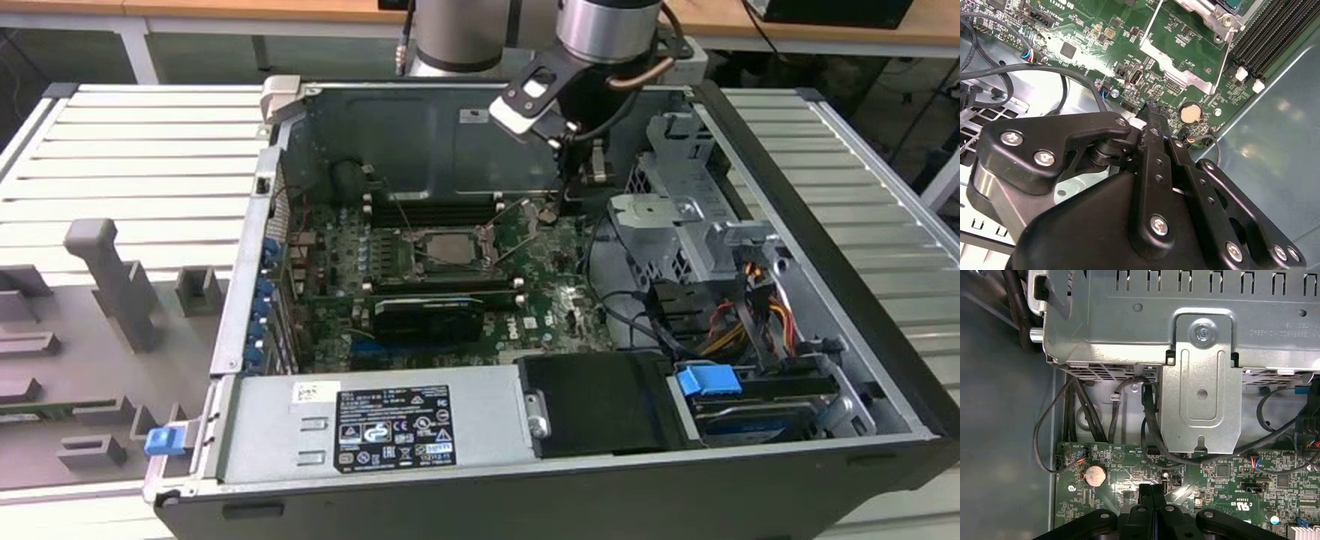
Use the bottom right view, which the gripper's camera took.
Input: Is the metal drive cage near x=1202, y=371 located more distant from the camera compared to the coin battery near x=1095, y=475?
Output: nope
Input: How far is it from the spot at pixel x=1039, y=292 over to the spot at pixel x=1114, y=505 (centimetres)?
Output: The spot at pixel x=1039, y=292 and the spot at pixel x=1114, y=505 are 19.4 centimetres apart.
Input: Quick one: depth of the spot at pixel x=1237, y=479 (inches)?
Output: The spot at pixel x=1237, y=479 lies at roughly 8.4 inches from the camera.
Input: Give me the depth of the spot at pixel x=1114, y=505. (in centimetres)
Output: The spot at pixel x=1114, y=505 lies at roughly 21.6 centimetres from the camera.
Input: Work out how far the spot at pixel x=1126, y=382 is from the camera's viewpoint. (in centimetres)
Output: The spot at pixel x=1126, y=382 has a depth from the camera of 21.0 centimetres.
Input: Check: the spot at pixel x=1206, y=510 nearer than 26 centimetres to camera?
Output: yep
